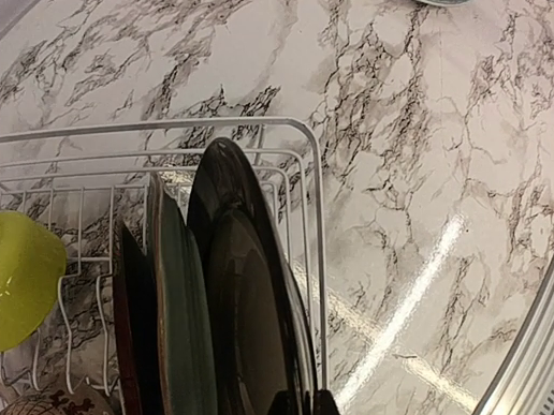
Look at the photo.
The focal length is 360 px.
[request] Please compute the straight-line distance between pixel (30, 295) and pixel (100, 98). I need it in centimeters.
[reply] roughly 20.8 cm
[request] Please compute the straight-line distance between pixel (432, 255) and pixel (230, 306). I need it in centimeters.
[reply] roughly 25.7 cm
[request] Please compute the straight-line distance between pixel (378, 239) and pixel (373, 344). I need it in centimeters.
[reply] roughly 10.1 cm
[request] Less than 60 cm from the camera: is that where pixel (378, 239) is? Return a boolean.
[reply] True
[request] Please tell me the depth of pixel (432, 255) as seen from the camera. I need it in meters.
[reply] About 0.339 m from the camera.
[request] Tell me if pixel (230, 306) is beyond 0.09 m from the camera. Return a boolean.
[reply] True
